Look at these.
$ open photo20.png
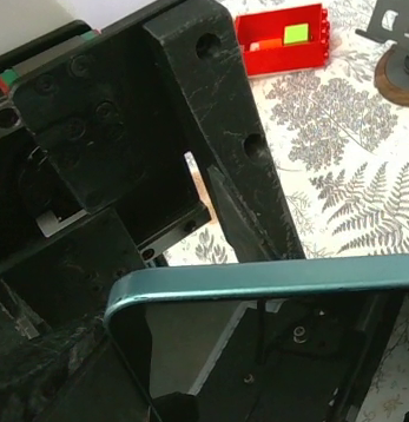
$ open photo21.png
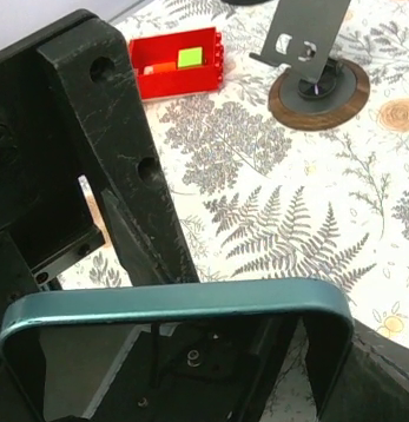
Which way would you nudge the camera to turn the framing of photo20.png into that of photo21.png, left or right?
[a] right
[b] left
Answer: [a] right
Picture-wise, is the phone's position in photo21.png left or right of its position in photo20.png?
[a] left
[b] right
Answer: [a] left
